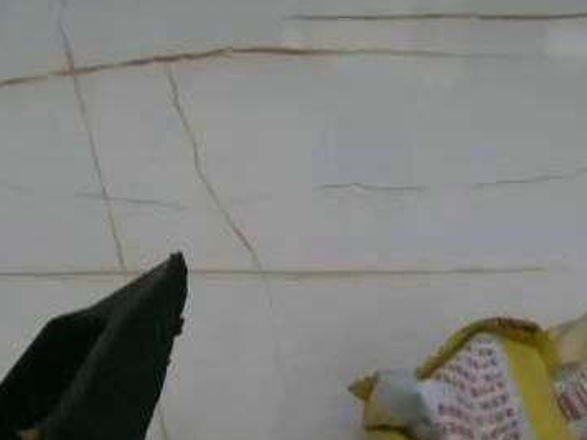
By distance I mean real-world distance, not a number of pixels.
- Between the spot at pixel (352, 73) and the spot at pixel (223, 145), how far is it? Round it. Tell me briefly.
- Roughly 7 centimetres in a straight line.
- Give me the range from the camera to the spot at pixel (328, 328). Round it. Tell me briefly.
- Around 18 centimetres.
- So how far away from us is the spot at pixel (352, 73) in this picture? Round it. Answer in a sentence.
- Its depth is about 27 centimetres.
